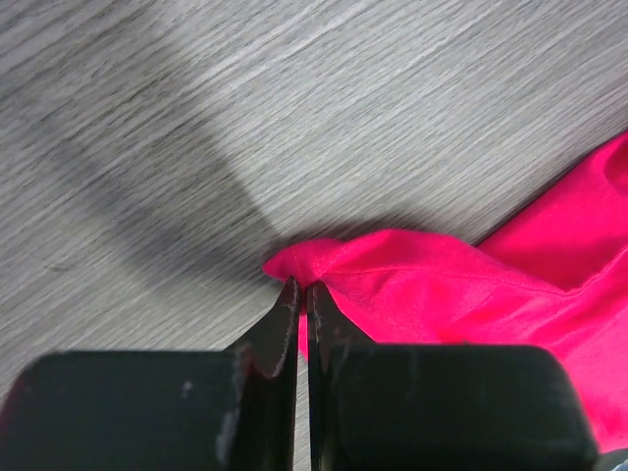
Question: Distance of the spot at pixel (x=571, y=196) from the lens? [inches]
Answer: Approximately 6.8 in.

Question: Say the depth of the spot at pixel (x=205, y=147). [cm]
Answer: Approximately 11.6 cm.

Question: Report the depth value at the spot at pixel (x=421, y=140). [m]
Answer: Approximately 0.141 m.

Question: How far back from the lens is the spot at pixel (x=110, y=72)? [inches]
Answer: Approximately 3.8 in.

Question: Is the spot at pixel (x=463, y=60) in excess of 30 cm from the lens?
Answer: No.

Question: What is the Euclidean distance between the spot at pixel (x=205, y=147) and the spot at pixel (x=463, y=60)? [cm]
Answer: Approximately 9.2 cm.

